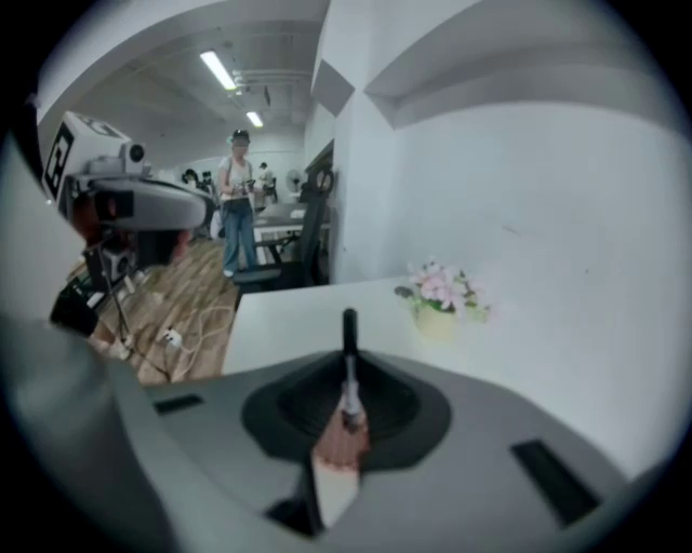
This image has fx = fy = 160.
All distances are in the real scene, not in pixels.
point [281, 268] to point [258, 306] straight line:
820 mm
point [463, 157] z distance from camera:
333 mm
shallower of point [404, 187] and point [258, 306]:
Point [258, 306]
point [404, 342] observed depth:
363 mm
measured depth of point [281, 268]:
1189 mm
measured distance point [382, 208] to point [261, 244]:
952 mm
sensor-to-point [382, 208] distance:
775 mm
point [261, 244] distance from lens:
1166 mm
